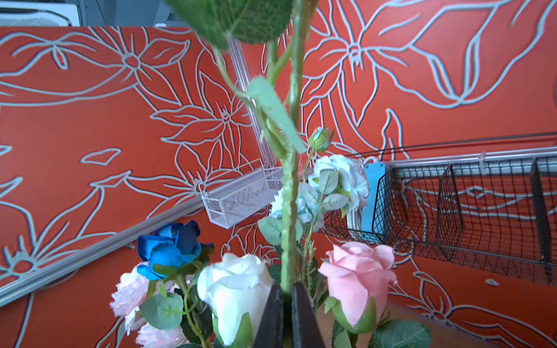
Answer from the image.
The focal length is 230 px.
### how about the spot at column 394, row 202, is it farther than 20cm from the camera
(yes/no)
yes

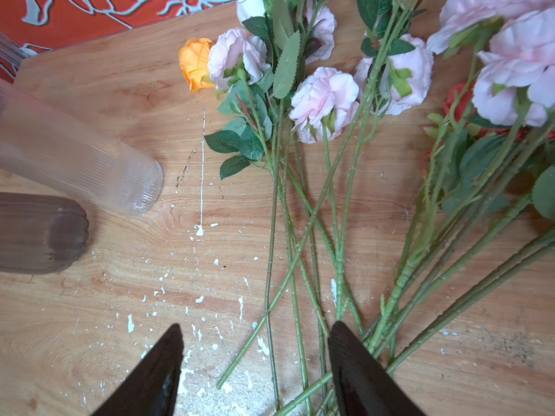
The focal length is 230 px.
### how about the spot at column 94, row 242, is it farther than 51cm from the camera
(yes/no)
no

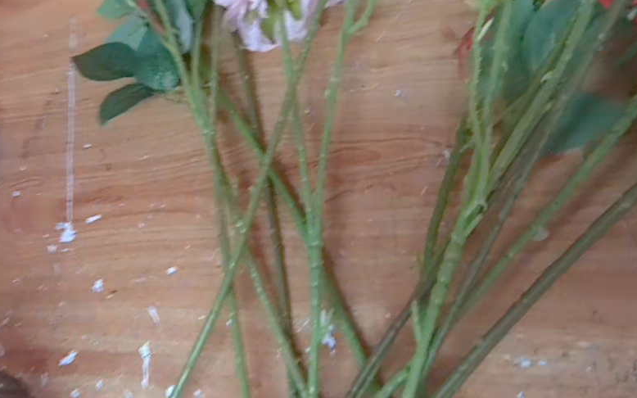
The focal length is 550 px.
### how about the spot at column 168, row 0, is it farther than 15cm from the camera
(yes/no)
yes

